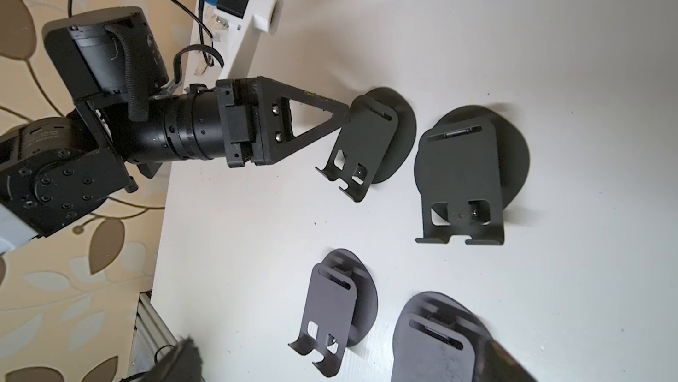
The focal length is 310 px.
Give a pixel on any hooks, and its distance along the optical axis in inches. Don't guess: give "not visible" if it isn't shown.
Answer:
x=367, y=135, 11.6 inches
